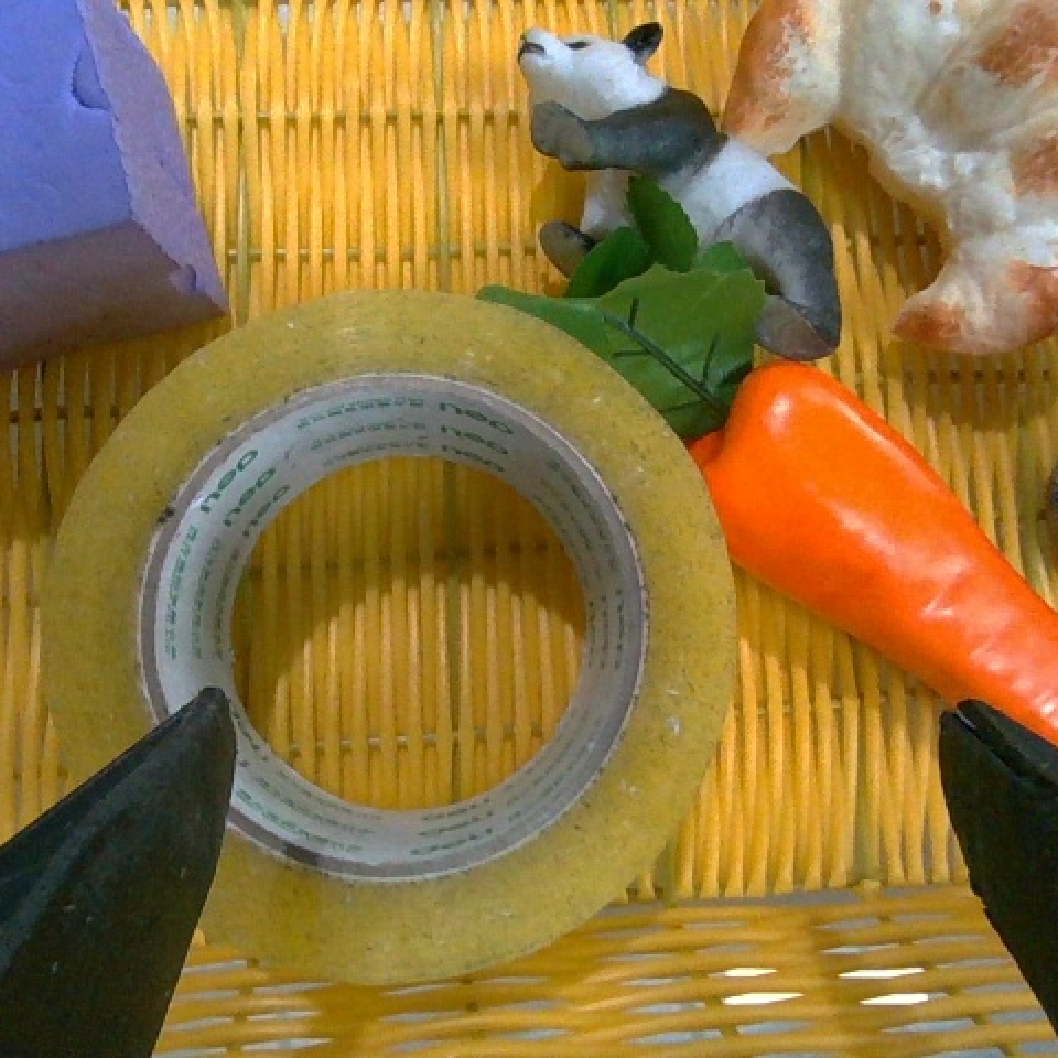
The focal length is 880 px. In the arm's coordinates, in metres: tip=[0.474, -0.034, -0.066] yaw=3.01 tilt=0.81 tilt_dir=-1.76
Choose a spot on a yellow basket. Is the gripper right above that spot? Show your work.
Yellow basket: at (803, 920)
Going straight down, the gripper lands at: (507, 757)
Offset right in the image ≈ 0.060 m
Offset up in the image ≈ -0.031 m
Image right, in the arm's axes = (cos(yaw), sin(yaw)) = (cos(3.01), sin(3.01)) = (-0.991, 0.131)
Image up, in the arm's axes = (-sin(yaw), cos(yaw)) = (-0.131, -0.991)
Move = offset right × image right + offset up × image up = 0.060 × (-0.991, 0.131) + (-0.031) × (-0.131, -0.991) = (-0.055, 0.039) m
Target = tip + move = (0.474, -0.034) + (-0.055, 0.039) = (0.419, 0.005) m
Length of the move = √((-0.055)² + 0.039²) = 0.067 m
Lined up (within 0.02 m)? 0.067 ≥ 0.02, so no
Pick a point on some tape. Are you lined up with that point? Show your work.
Tape: at (338, 891)
Going straight down, the gripper lands at: (507, 757)
Offset right in the image ≈ -0.029 m
Offset up in the image ≈ -0.022 m
Image right, in the arm's axes = (cos(yaw), sin(yaw)) = (cos(3.01), sin(3.01)) = (-0.991, 0.131)
Image up, in the arm's axes = (-sin(yaw), cos(yaw)) = (-0.131, -0.991)
Move = offset right × image right + offset up × image up = -0.029 × (-0.991, 0.131) + (-0.022) × (-0.131, -0.991) = (0.032, 0.018) m
Target = tip + move = (0.474, -0.034) + (0.032, 0.018) = (0.506, -0.016) m
Length of the move = √(0.032² + 0.018²) = 0.037 m
Lined up (within 0.02 m)? 0.037 ≥ 0.02, so no
